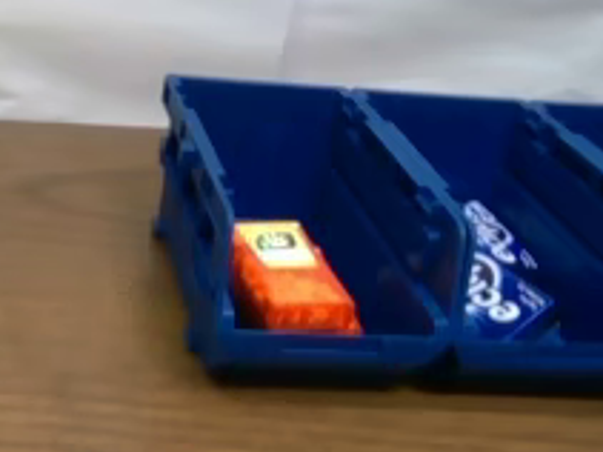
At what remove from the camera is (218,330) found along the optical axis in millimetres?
374

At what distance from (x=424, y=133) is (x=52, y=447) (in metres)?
0.28

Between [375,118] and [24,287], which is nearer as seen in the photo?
[24,287]

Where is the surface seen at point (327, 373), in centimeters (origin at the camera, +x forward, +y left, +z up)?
(41.3, -1.0, -6.3)

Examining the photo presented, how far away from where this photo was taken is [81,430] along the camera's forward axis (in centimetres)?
35.3

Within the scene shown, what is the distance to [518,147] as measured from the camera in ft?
1.75

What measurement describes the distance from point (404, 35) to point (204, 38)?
13.1cm

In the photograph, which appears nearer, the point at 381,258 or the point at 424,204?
the point at 424,204

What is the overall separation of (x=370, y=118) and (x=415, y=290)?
0.10m

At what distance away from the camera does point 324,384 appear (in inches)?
16.48

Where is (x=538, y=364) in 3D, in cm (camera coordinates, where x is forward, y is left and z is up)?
(42.6, -9.5, -5.9)

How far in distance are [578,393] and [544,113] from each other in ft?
0.49

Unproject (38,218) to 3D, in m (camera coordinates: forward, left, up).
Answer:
(0.490, 0.141, 0.005)

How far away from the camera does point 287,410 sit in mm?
396

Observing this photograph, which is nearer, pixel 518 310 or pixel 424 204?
pixel 424 204

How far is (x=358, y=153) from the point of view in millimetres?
479

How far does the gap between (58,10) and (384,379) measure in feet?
1.00

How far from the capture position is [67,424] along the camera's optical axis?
13.94 inches

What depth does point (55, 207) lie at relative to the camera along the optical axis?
1.653 feet

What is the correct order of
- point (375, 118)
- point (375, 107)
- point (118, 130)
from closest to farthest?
point (375, 118), point (375, 107), point (118, 130)

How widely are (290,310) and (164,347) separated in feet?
0.21

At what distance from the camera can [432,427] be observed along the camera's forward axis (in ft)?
1.35

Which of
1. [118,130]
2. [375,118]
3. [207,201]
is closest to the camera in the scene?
[207,201]
